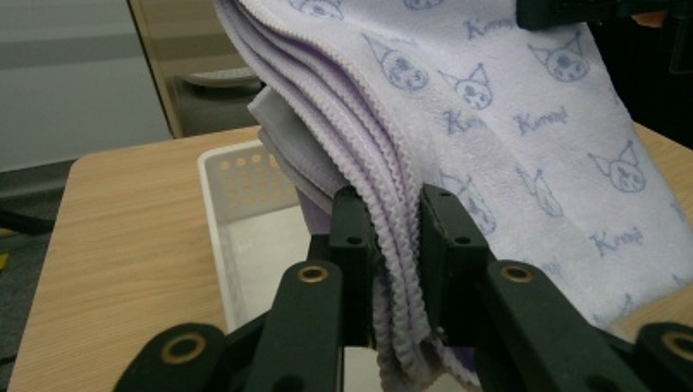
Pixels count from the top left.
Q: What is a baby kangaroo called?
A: A joey
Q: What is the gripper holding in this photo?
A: A folded light purple towel
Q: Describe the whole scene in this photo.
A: A black gripper is pinching the edge of a folded light purple towel printed with blue cartoon faces and lettering. Behind and below it, a white plastic basket with holes in its side sits on a light wooden table. Part of a floor and a pale wall or panel can be seen in the background.
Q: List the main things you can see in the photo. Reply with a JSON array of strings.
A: ["black gripper", "light purple printed towel", "white plastic basket", "wooden table"]
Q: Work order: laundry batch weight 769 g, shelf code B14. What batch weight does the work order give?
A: The work order gives a batch weight of 769 g.
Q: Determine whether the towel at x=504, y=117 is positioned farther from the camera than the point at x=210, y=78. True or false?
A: false
